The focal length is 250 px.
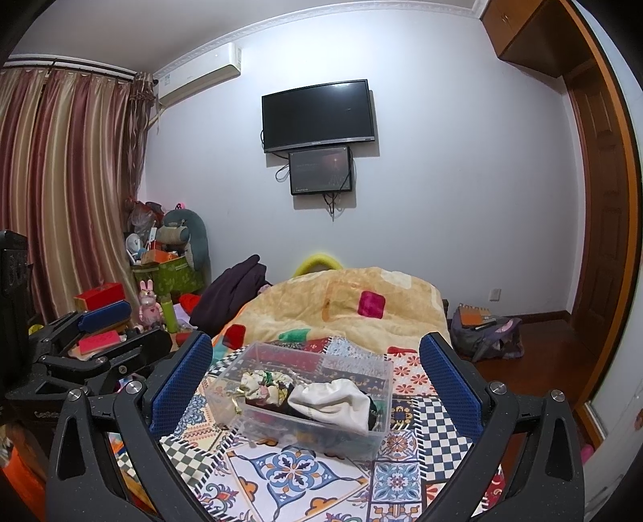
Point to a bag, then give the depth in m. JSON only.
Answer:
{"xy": [486, 333], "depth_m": 1.110}

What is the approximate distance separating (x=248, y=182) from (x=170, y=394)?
176.9 cm

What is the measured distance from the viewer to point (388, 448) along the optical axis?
0.272 meters

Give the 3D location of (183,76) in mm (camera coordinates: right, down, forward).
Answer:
(-1091, -1589, 1405)

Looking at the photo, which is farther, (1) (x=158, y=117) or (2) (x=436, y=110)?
(1) (x=158, y=117)

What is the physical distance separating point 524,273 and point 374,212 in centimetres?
122.6

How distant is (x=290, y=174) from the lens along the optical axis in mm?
1500

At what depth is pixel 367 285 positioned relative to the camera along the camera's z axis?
2.705 feet

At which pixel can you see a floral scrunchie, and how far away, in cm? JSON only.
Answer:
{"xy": [261, 388], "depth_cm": 30.8}

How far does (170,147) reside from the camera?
1.749m

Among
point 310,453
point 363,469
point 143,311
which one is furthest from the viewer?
point 143,311

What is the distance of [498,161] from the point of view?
1193 mm

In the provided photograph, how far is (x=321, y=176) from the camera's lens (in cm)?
145.7

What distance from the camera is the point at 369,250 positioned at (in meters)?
1.587

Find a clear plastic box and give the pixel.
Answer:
[382,402]

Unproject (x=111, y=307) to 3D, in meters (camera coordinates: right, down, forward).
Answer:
(-0.186, 0.038, 0.170)

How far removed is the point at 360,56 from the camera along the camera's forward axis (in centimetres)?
122.1

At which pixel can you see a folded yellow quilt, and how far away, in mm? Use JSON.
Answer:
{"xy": [362, 305], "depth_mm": 785}

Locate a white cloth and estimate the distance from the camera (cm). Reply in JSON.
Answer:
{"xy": [334, 404], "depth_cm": 27.6}

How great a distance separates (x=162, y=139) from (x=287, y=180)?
135.9 centimetres

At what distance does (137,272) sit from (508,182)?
2729mm
